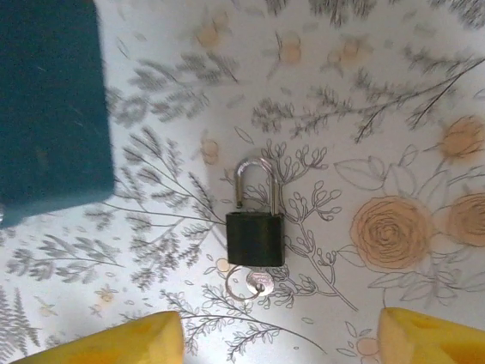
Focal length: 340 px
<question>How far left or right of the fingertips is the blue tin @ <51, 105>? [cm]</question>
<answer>left 11.5</answer>
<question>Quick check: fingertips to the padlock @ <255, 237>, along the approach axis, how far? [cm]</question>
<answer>8.3</answer>
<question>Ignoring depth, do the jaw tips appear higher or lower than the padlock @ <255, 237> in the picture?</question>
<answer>Lower</answer>
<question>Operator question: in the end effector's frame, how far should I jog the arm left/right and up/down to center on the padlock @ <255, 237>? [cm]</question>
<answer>left 1.2 and down 2.2</answer>
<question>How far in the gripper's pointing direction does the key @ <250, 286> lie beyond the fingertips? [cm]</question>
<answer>8.8</answer>
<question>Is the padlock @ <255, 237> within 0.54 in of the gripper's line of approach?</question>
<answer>No</answer>
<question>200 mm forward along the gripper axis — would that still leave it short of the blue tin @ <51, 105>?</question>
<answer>No</answer>
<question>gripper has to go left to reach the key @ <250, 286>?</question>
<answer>Yes</answer>
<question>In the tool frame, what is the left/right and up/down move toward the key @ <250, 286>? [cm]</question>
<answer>left 1.6 and down 5.9</answer>
